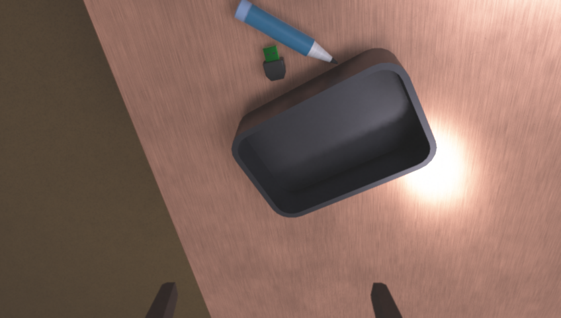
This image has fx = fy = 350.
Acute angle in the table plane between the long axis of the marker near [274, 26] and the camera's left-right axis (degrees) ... 28°
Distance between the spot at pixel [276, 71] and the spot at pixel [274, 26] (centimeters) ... 3.9cm
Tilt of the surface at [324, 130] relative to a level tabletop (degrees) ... 0°
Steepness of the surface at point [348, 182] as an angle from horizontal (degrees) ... 90°
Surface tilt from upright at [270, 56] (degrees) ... 90°
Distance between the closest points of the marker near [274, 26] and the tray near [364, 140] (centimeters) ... 0.4cm
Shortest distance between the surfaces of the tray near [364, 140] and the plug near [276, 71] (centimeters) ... 1.5cm
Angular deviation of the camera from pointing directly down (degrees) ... 33°
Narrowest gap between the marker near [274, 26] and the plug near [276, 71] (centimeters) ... 0.5cm
